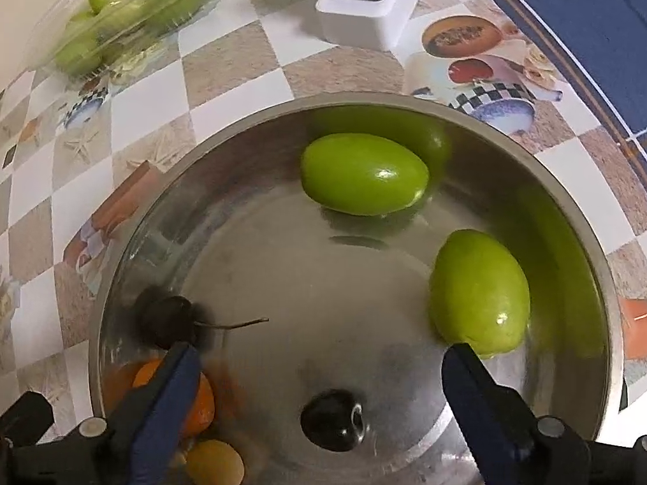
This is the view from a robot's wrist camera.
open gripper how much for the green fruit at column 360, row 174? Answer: About 36 millimetres.
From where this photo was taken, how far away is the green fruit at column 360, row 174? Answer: About 163 millimetres.
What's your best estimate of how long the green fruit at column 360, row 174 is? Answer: About 56 millimetres.
